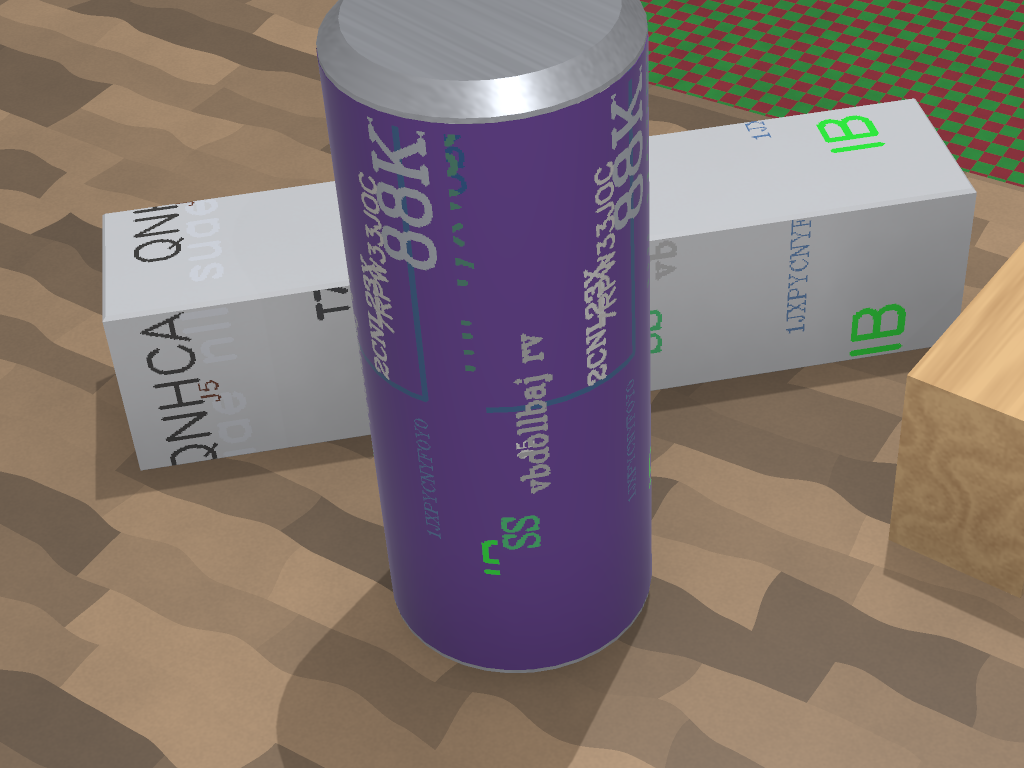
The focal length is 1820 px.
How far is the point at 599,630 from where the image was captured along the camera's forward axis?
1.154ft

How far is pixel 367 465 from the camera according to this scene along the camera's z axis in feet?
1.332

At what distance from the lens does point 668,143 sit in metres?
0.418

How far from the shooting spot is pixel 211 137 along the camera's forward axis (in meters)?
0.513

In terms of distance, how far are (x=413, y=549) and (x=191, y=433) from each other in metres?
0.083

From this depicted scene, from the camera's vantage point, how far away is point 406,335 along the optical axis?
0.304 metres

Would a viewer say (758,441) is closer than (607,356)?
No

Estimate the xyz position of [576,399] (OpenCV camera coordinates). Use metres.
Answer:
(0.011, 0.003, 0.311)

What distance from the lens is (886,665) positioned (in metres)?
0.354

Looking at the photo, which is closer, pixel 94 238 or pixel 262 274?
pixel 262 274

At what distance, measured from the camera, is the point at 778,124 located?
422 mm

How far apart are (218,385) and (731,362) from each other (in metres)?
0.116

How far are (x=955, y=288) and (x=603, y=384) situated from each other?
134 millimetres

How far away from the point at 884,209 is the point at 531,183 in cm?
14.1

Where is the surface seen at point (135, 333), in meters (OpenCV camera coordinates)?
(-0.079, -0.011, 0.383)

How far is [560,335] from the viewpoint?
11.84 inches
